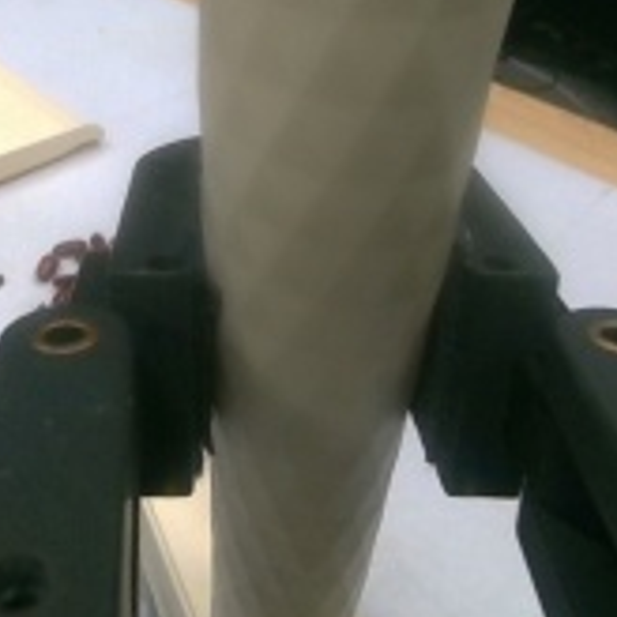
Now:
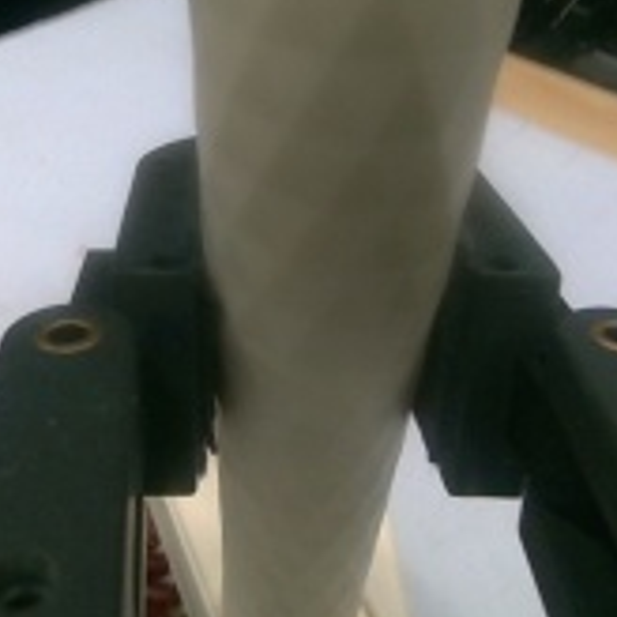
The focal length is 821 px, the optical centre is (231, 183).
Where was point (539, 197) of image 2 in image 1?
hidden
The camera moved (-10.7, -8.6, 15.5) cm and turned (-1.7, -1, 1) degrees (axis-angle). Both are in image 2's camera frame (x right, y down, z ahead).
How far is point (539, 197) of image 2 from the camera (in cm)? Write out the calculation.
Match in image 1: hidden, so can't triangulate
Depth by eye ≈ 37.9 cm
